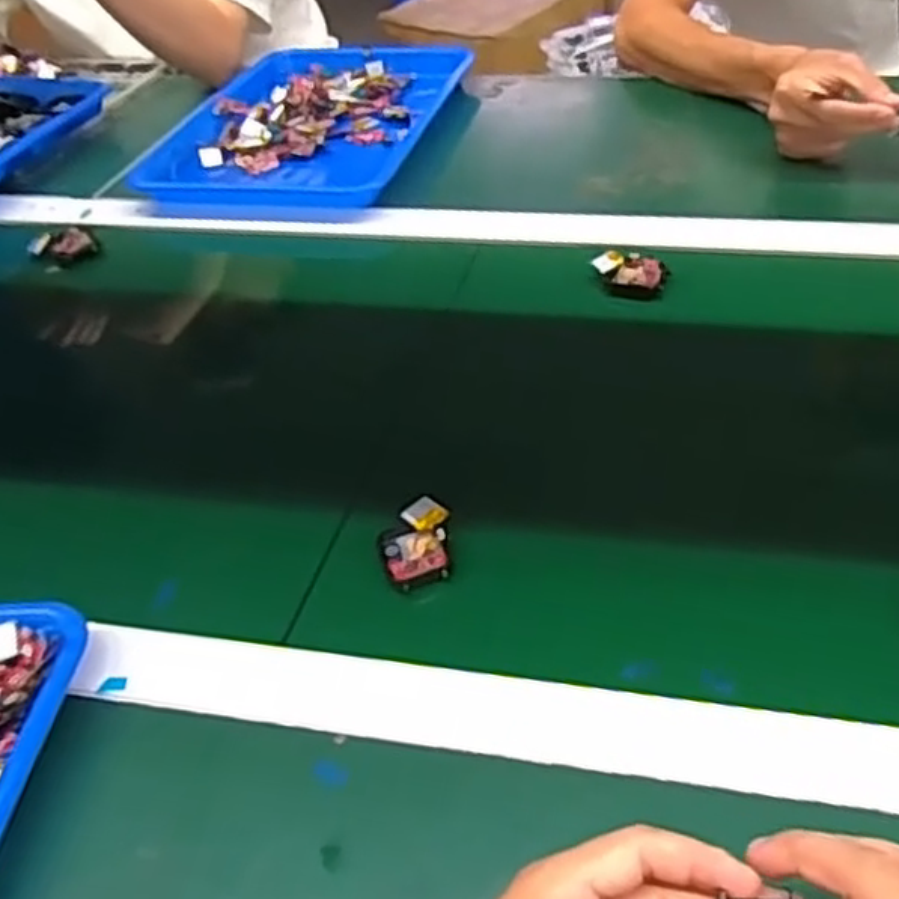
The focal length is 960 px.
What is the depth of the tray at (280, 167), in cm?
95.7
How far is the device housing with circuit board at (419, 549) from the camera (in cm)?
55.1
